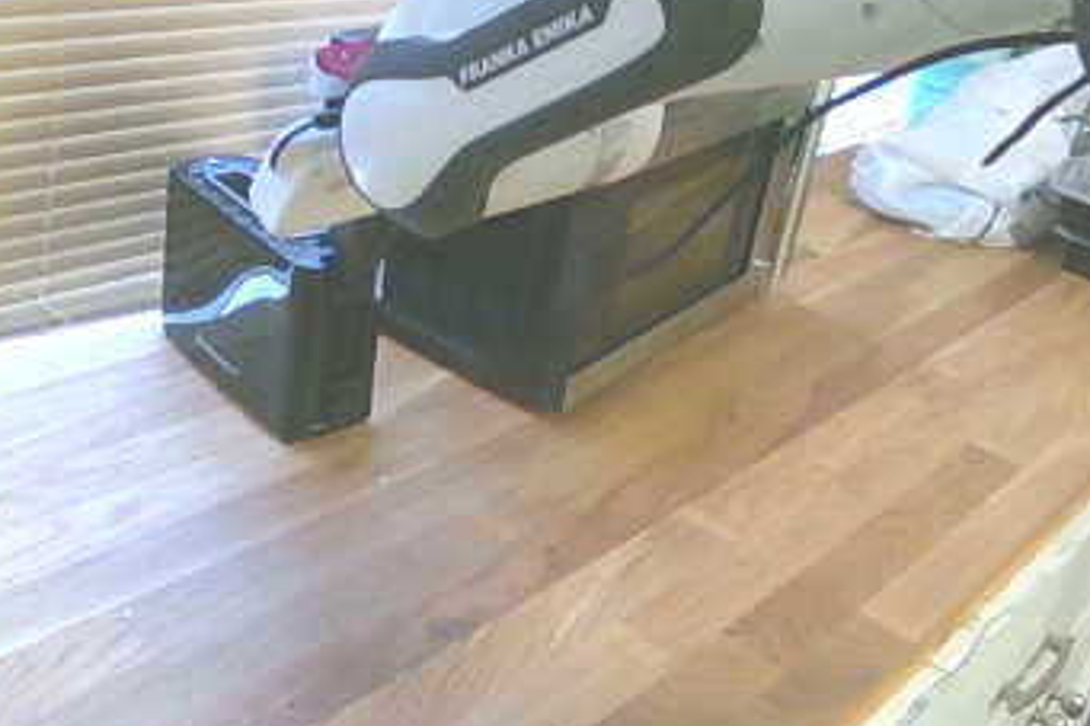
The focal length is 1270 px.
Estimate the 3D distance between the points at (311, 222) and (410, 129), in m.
0.213
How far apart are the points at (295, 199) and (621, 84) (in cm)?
29.9
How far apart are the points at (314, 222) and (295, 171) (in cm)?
5.4
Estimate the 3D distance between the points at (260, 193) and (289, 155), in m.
0.045
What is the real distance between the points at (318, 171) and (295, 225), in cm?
5.1
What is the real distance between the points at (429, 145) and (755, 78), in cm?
16.0
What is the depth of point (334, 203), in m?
0.786
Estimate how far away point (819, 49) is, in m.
0.492
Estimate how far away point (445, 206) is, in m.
0.606
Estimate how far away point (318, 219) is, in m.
0.790
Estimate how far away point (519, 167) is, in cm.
61.9
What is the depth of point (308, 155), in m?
0.742
